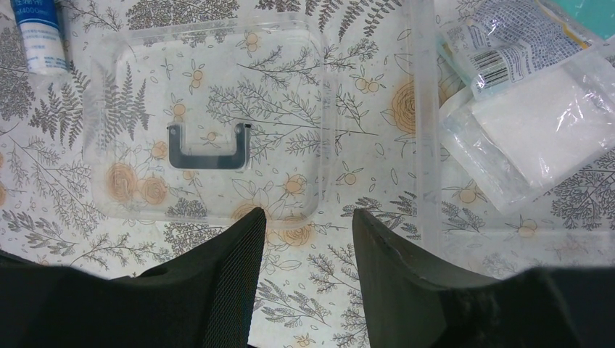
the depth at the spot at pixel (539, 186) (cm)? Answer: It's roughly 21.0 cm from the lens.
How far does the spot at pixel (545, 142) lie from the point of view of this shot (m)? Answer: Somewhere near 0.206 m.
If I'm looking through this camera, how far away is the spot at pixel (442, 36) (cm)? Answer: 23.7 cm from the camera.
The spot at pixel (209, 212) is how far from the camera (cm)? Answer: 29.0 cm from the camera.
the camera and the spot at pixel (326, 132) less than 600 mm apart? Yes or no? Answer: Yes
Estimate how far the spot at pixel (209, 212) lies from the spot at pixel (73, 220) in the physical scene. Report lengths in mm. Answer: Roughly 164 mm in a straight line.
